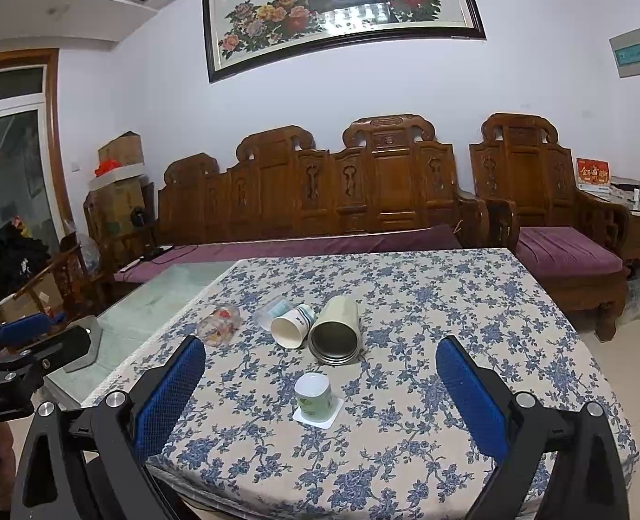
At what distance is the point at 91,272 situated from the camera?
60.43 inches

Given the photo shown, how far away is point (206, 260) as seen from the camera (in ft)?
5.07

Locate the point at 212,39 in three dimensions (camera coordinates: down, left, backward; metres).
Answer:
(-1.583, 0.769, -1.486)

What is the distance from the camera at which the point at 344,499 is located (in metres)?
0.25

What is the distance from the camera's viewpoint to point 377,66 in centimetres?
135.8

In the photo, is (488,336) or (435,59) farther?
(435,59)

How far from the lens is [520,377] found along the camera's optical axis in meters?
0.35

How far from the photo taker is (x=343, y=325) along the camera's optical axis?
1.642 ft

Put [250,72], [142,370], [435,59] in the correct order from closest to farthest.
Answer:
[142,370], [435,59], [250,72]

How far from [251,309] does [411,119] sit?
4.366 feet

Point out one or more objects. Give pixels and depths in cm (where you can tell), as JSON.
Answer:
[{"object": "white square coaster", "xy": [328, 423], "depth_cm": 36.7}, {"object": "patterned glass", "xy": [220, 324]}, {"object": "clear plastic cup", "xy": [271, 311]}, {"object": "small green-and-white cup", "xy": [313, 396], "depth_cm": 35.1}, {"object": "cream metal tumbler", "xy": [336, 331], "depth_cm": 50.1}, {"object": "paper cup", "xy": [292, 324], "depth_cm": 53.2}]

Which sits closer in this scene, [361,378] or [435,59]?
[361,378]

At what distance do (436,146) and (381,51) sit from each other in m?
0.66

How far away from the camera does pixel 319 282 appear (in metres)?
0.82

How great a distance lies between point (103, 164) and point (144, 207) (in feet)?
1.77

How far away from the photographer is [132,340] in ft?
2.06

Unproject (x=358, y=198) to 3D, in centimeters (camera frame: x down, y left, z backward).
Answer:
(-34.6, -22.0, -158.4)

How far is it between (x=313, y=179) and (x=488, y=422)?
5.456 feet
